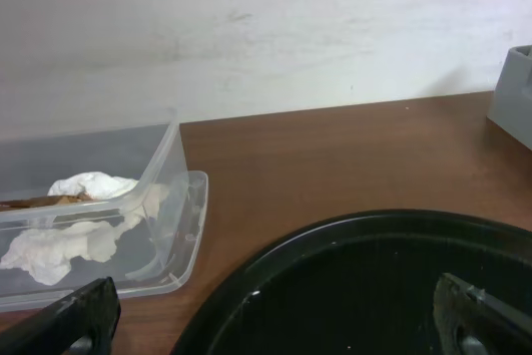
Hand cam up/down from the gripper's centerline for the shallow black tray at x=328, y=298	Down.
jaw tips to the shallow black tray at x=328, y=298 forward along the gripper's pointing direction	5.1 inches.
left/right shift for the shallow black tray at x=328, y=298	Right 1.6 inches.
